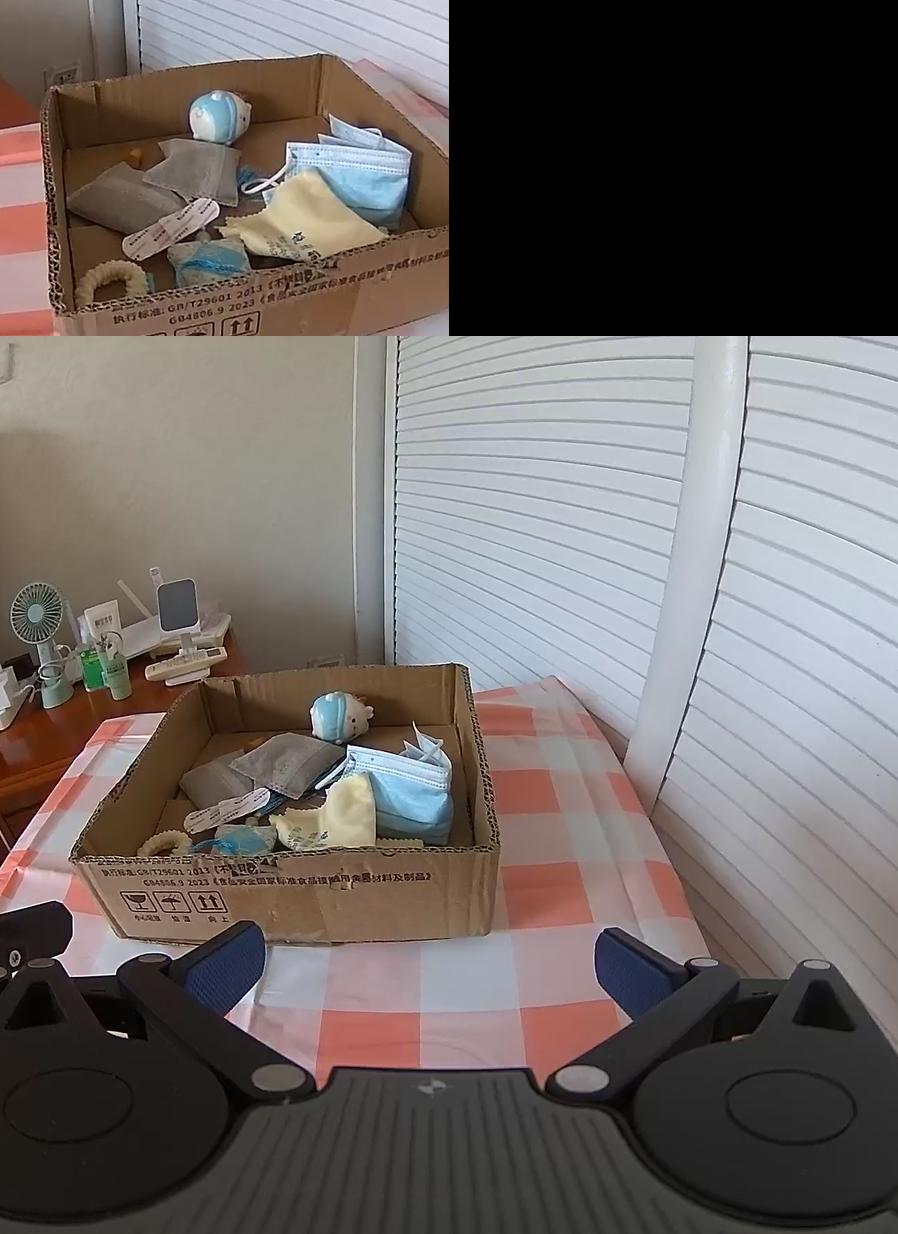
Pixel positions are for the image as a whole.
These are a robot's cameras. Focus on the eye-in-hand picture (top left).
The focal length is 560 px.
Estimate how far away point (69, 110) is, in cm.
45.3
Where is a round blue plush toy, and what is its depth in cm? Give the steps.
Location: (217, 117)
Endpoints: (189, 111), (249, 123)
Apparent span = √((249 - 189)² + (123 - 111)²) = 61 px
Actual span ≈ 4.9 cm
Distance from the camera = focal length × actual span / apparent span = 560 × 4.9 / 61 = 45.0 cm
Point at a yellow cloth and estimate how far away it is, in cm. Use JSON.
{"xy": [304, 223], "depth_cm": 34.3}
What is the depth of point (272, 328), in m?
0.282
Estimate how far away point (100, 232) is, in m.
0.377
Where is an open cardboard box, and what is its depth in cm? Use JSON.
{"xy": [296, 313], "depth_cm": 27.8}
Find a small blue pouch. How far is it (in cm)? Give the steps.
Location: (212, 261)
Endpoints: (174, 267), (245, 253)
Apparent span = √((245 - 174)² + (267 - 253)²) = 72 px
Actual span ≈ 4.5 cm
Distance from the camera = focal length × actual span / apparent span = 560 × 4.5 / 72 = 35.0 cm
